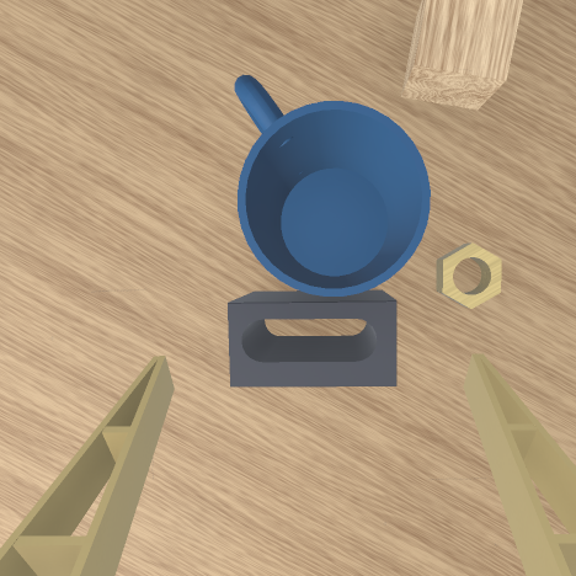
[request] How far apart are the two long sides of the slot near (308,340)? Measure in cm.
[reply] Approximately 2.0 cm
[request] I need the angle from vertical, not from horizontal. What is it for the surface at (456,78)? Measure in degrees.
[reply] Approximately 1 degree
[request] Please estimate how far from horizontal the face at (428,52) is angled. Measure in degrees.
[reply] Approximately 0 degrees
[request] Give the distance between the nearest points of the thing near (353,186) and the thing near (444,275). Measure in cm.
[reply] Approximately 3.0 cm
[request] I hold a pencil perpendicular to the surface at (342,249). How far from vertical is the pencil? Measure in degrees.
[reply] Approximately 0 degrees
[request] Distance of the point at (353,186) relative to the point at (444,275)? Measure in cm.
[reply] Approximately 7.3 cm
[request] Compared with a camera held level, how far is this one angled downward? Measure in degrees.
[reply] Approximately 83 degrees
